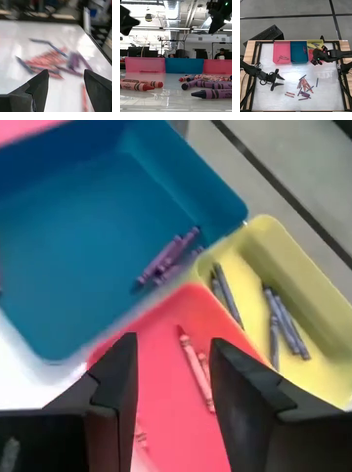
How far ahead along the tool axis is the red plastic tray at (173,375) from the TCP (centimeters)? Answer in a sentence.
=> The forward offset of the red plastic tray at (173,375) from the gripper's fingertips along the gripper's axis is 15.9 cm.
up/down in my cam frame to face the red plastic tray at (173,375)
Answer in a sentence.
=> Judging by the wrist camera, the tool tip reaches alignment with the red plastic tray at (173,375) by moving down.
